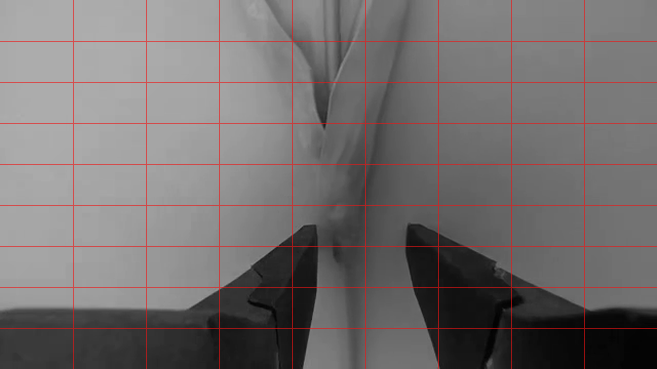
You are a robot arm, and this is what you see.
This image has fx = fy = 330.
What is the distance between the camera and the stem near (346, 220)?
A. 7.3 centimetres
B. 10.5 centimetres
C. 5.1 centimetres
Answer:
B
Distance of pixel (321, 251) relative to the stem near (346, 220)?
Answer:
1.4 centimetres
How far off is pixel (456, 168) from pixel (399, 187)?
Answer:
1.7 centimetres
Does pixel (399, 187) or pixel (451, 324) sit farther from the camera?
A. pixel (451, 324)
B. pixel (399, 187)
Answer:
B
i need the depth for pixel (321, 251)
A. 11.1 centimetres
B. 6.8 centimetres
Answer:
A
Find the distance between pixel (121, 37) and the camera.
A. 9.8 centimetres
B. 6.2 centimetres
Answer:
A
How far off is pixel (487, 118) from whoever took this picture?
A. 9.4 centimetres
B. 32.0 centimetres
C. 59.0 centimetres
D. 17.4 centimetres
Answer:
A
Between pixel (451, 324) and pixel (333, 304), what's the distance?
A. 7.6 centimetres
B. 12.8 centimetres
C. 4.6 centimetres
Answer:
C
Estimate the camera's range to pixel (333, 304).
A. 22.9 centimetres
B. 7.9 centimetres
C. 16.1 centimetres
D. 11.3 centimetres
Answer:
D
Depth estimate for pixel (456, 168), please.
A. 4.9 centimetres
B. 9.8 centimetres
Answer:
B
